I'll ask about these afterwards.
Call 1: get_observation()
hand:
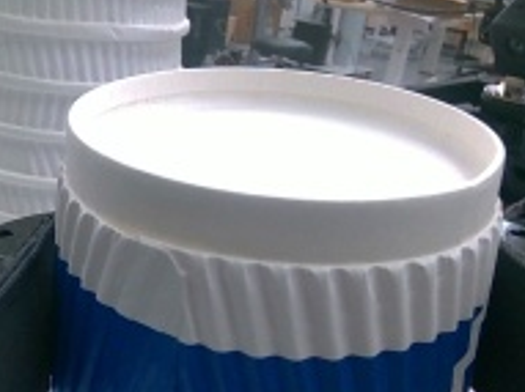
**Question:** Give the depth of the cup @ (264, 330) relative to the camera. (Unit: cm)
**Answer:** Roughly 6.5 centimetres.

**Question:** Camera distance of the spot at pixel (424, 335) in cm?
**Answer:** Roughly 7.1 centimetres.

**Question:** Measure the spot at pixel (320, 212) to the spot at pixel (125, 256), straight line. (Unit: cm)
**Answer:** Roughly 2.3 centimetres.

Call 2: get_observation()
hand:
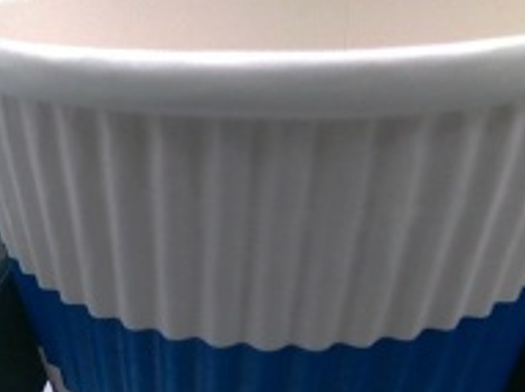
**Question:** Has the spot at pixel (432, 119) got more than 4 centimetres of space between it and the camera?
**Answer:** Yes.

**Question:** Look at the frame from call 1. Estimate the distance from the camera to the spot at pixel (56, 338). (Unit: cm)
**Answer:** Roughly 8.5 centimetres.

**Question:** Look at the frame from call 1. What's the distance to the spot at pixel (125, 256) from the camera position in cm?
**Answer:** Roughly 6.7 centimetres.

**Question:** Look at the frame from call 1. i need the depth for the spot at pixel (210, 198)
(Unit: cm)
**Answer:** Roughly 6.4 centimetres.

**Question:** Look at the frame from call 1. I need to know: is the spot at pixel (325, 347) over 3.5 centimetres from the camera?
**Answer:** Yes.

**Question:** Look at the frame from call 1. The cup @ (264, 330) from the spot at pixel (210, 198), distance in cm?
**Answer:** Roughly 1.6 centimetres.

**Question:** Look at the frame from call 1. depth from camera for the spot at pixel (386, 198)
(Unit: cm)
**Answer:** Roughly 6.5 centimetres.

